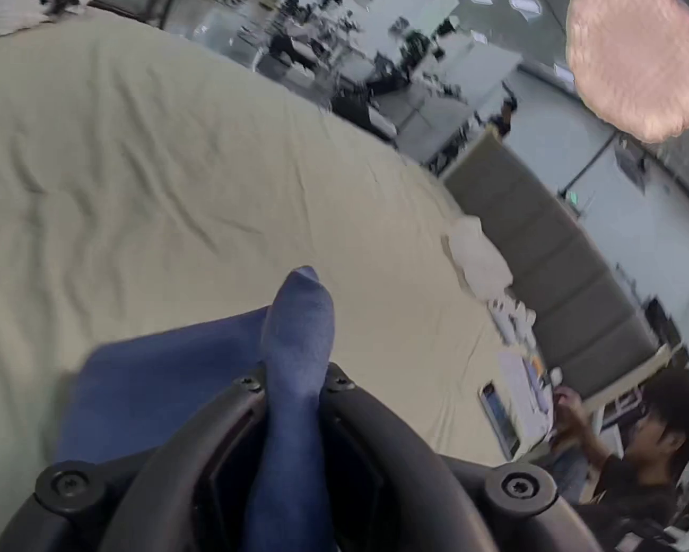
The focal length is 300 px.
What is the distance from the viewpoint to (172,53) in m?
0.532

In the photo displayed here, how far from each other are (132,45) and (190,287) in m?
0.684

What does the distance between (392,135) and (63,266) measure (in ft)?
9.571

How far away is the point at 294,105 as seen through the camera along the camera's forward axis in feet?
2.595

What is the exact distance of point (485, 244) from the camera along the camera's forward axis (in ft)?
2.717

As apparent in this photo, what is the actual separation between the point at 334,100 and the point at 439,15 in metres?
2.183

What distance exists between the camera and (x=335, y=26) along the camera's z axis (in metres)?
2.946

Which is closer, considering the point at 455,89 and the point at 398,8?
the point at 455,89

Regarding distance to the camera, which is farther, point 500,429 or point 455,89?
point 455,89

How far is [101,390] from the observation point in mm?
144

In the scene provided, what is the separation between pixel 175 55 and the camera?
1.757ft

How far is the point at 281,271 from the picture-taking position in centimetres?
35.7

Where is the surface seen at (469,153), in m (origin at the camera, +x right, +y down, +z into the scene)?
(0.597, -0.545, 1.253)

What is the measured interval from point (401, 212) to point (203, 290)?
58.4 centimetres

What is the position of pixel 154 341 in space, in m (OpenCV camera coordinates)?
(-0.145, 0.056, 0.200)

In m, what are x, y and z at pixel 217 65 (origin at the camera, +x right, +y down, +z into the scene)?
(-0.347, -0.596, 0.653)

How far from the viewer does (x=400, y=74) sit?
7.679ft

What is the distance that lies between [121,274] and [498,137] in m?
1.417

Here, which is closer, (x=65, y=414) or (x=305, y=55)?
(x=65, y=414)

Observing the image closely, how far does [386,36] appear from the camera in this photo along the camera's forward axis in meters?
4.471

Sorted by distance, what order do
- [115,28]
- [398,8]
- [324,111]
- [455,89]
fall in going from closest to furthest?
[115,28], [324,111], [455,89], [398,8]

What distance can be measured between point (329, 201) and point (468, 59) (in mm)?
3465

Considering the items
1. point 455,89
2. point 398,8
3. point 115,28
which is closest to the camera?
point 115,28
